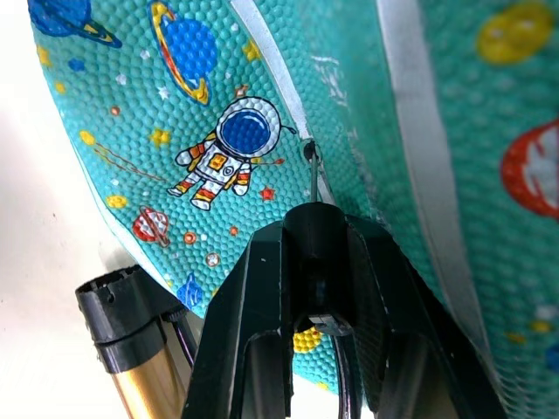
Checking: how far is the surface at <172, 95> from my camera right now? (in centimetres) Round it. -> 10 cm
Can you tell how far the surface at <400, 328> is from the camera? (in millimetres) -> 61 mm
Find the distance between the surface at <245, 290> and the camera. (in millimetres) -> 66 mm
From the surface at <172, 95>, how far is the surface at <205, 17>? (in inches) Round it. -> 1 in
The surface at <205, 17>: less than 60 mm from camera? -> No
